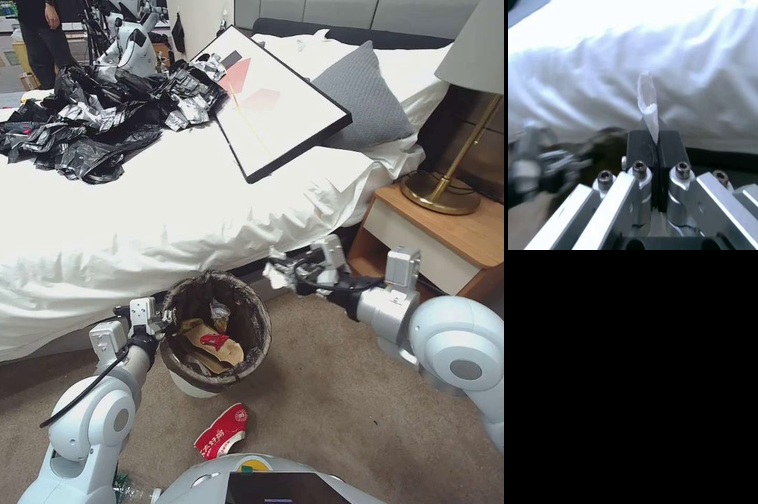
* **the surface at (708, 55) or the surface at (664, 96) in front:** the surface at (708, 55)
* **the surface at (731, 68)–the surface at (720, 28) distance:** 0.05 m
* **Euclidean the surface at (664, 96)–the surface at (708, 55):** 0.10 m
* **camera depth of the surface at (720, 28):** 0.28 m
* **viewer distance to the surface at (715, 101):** 0.30 m
